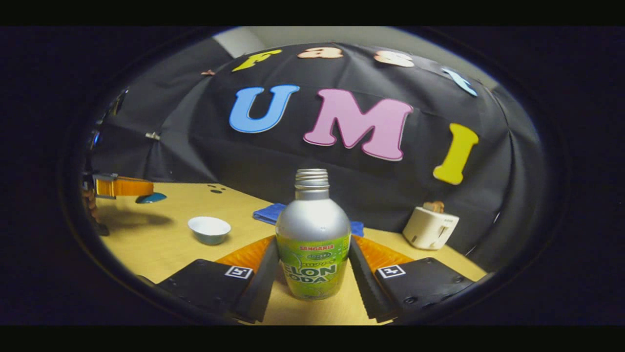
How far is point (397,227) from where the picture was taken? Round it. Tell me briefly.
Point (397,227) lies at roughly 0.51 m from the camera.
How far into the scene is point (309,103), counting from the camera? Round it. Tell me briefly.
The range from the camera to point (309,103) is 0.50 m.
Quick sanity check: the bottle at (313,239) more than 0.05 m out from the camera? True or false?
True.
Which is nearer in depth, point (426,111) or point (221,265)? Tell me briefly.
Of point (426,111) and point (221,265), the lower depth value goes to point (221,265).
